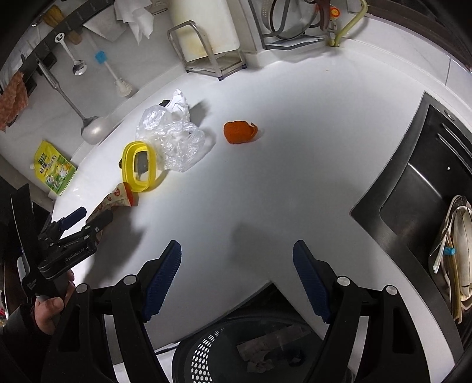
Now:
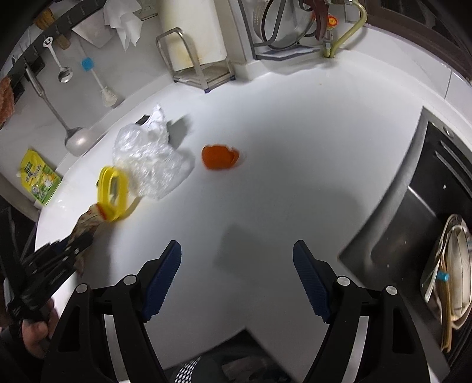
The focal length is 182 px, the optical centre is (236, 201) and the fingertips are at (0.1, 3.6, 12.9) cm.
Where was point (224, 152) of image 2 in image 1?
[245, 126]
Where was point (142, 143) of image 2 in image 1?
[167, 122]
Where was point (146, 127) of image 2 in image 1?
[170, 108]
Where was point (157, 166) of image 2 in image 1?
[181, 142]
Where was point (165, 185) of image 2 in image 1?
[190, 158]
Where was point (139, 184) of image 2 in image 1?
[165, 158]
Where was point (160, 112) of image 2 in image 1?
[181, 96]
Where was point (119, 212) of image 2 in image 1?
[148, 183]
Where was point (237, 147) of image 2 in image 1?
[255, 124]
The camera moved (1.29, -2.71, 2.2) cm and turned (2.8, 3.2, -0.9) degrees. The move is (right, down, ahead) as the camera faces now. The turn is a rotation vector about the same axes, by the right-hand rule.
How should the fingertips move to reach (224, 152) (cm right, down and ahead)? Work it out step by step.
Same point in image 1: (245, 126)
Lens distortion: too large to triangulate
Depth by eye ≈ 19.1 cm
Right of the camera ≈ -1.3 cm
Down from the camera ≈ -5.3 cm
From the fingertips = (right, down, depth) - fingertips = (-1.3, -5.3, 19.1) - (0.1, 3.6, 12.9) = (-1.4, -8.9, 6.2) cm
Would the fingertips close on that exact spot? no
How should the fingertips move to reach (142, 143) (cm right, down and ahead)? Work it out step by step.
Same point in image 1: (167, 122)
Lens distortion: too large to triangulate
Depth by eye ≈ 20.4 cm
Right of the camera ≈ -12.2 cm
Down from the camera ≈ -7.5 cm
From the fingertips = (right, down, depth) - fingertips = (-12.2, -7.5, 20.4) - (0.1, 3.6, 12.9) = (-12.3, -11.1, 7.5) cm
Would the fingertips close on that exact spot? no
